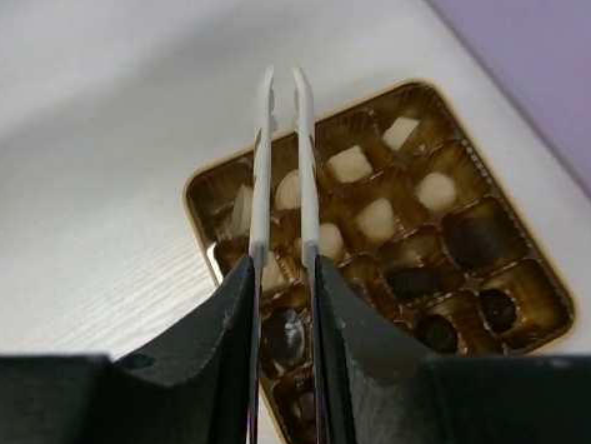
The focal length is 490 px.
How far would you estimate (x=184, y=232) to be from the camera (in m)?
0.348

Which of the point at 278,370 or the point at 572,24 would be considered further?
the point at 572,24

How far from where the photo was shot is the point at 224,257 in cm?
29.8

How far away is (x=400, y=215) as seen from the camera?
1.042 feet

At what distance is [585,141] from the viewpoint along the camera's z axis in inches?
14.00

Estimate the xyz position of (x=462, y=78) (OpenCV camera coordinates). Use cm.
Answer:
(13.1, -11.2, 37.6)

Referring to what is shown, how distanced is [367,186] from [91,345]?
21.2cm

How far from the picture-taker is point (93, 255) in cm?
34.5

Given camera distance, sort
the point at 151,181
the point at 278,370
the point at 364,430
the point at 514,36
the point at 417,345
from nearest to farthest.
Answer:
the point at 364,430, the point at 417,345, the point at 278,370, the point at 151,181, the point at 514,36

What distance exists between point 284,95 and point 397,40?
0.104 metres

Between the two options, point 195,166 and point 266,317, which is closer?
point 266,317

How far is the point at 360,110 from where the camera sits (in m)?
0.316

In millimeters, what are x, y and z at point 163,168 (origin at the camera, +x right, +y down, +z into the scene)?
(-99, -40, 363)

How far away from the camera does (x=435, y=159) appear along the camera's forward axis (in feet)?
1.063

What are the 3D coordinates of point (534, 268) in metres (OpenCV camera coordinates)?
(0.138, 0.027, 0.283)

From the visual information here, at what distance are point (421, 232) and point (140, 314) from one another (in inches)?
7.63

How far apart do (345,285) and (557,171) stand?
29.7cm

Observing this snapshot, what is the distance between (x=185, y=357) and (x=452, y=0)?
0.404 meters

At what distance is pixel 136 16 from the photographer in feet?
1.316

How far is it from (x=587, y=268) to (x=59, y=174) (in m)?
0.384

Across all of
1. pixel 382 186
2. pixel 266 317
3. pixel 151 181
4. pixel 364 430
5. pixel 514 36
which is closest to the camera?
pixel 364 430

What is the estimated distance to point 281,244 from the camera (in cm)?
32.5
